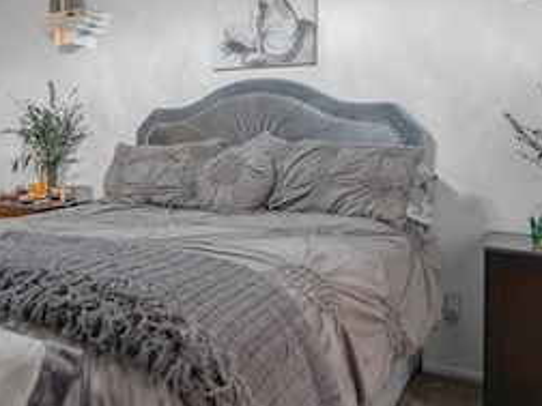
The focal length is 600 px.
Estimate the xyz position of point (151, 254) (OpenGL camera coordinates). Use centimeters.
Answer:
(-34, -14, -164)

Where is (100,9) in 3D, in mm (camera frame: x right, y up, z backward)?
(-1224, 1384, -3987)

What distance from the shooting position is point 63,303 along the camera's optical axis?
111 cm

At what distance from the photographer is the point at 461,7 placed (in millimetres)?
3073

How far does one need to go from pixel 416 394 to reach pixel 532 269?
82 cm

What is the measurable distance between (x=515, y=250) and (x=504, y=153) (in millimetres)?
665

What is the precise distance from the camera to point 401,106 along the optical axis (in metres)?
3.23

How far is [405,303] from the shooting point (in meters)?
2.28

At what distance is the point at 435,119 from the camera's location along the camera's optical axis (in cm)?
318

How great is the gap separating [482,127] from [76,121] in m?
2.65

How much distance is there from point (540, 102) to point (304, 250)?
1653mm

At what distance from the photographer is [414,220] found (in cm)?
271

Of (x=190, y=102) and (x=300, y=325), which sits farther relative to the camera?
(x=190, y=102)

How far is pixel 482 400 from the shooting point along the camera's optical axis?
9.28 ft

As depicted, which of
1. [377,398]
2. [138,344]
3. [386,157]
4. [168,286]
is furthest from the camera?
[386,157]

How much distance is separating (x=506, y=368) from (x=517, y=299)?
0.27 meters

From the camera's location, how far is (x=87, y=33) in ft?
12.9

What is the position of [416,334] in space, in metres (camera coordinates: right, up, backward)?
(0.49, -0.46, -2.33)

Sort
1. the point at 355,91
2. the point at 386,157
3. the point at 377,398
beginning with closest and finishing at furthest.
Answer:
the point at 377,398, the point at 386,157, the point at 355,91

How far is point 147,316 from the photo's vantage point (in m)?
1.08

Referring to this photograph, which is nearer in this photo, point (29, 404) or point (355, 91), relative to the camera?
point (29, 404)

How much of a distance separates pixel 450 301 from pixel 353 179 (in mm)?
862

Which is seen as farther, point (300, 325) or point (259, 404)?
point (300, 325)
